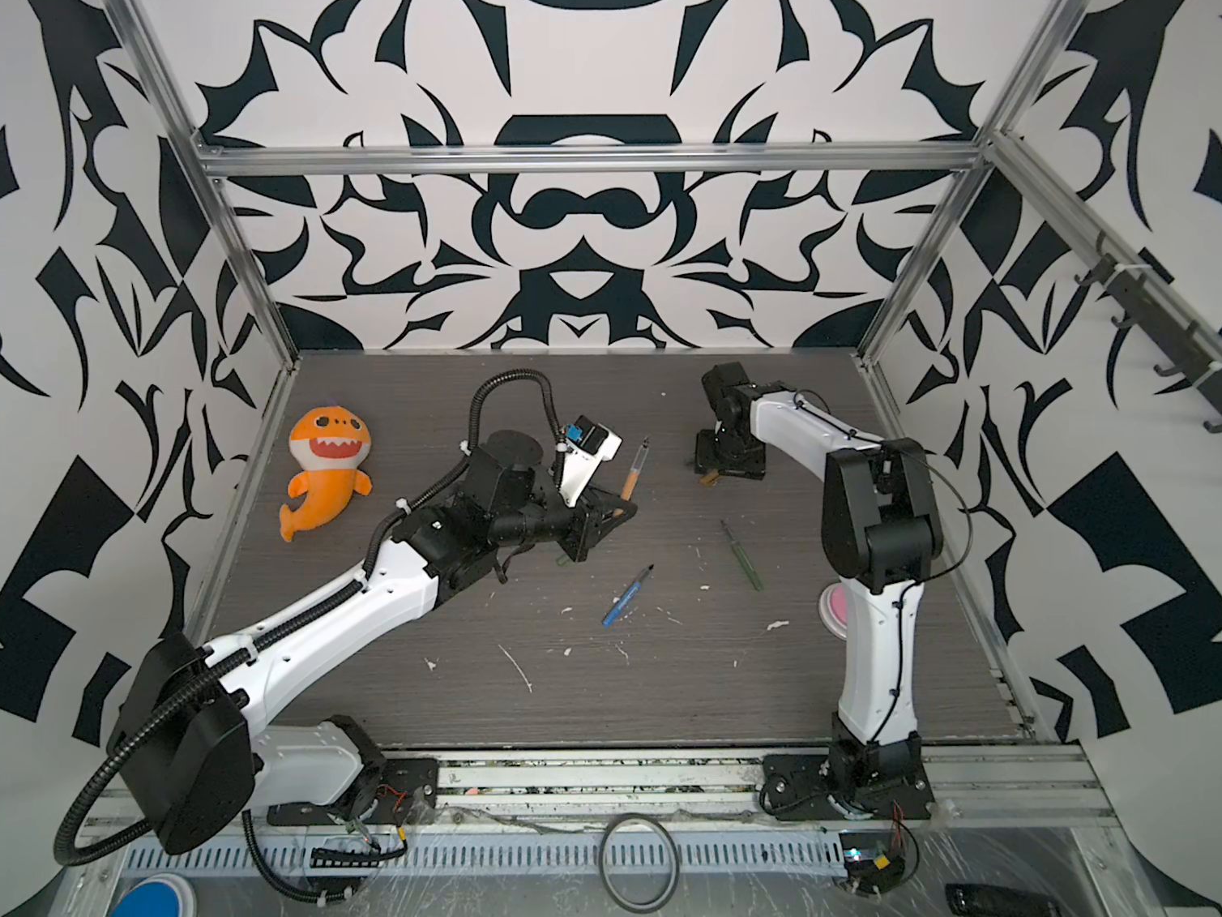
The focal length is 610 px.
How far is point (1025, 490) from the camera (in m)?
0.877
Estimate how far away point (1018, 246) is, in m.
0.905
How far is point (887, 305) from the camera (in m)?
1.194
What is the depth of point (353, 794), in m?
0.647
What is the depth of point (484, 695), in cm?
83.2
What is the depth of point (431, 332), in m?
1.259
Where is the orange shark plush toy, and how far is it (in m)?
(330, 444), 0.988 m
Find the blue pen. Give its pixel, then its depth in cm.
(627, 596), 91.2 cm
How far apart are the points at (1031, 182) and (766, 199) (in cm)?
36.1
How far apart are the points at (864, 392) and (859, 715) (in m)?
0.752
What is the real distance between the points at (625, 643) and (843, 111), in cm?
85.3
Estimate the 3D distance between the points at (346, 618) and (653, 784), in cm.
49.9
